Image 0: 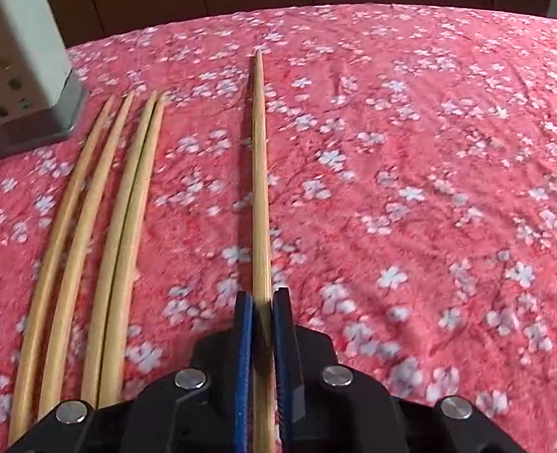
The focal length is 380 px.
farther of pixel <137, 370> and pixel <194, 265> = pixel <194, 265>
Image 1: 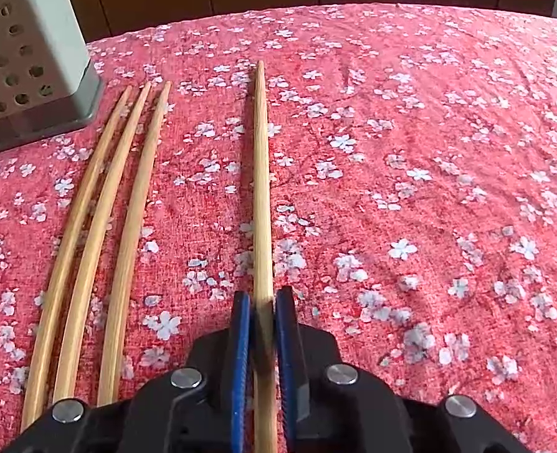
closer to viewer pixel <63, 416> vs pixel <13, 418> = pixel <63, 416>
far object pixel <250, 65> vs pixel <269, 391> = pixel <250, 65>
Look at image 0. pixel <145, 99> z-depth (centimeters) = 21.4
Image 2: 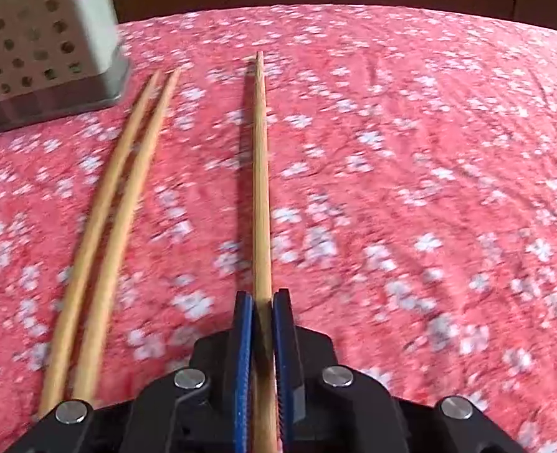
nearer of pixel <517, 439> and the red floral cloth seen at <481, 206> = pixel <517, 439>
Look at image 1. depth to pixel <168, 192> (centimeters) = 16.9
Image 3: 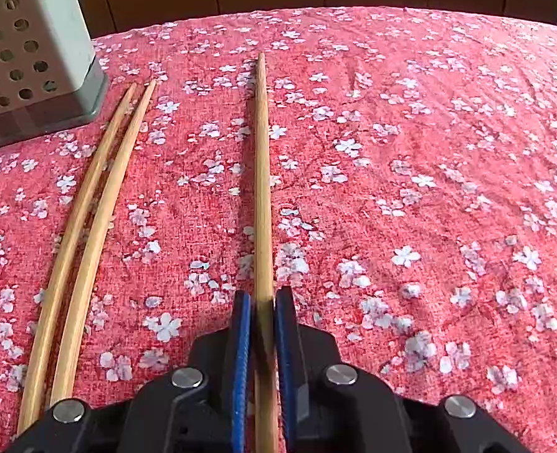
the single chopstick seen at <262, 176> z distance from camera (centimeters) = 16.6
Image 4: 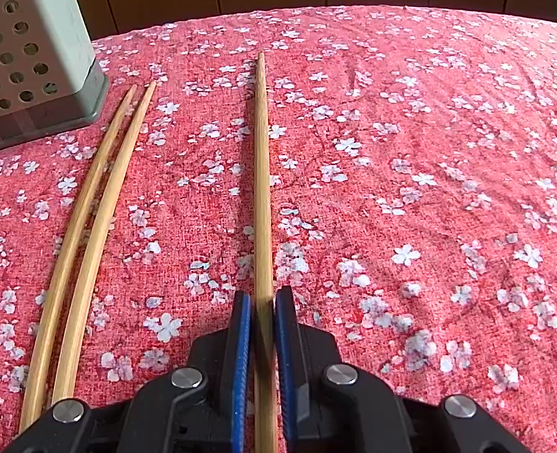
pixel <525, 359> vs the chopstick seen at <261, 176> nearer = pixel <525, 359>
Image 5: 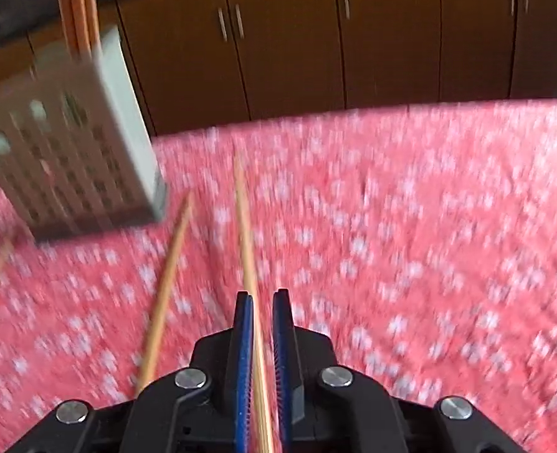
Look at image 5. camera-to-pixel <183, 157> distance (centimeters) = 35.9
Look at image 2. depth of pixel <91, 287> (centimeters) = 13.7
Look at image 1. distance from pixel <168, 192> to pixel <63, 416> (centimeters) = 12.0
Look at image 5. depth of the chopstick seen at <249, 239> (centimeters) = 26.7
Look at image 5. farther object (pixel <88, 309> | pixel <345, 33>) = pixel <345, 33>
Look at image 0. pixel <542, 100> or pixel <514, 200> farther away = pixel <542, 100>
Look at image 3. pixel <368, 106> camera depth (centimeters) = 20.0
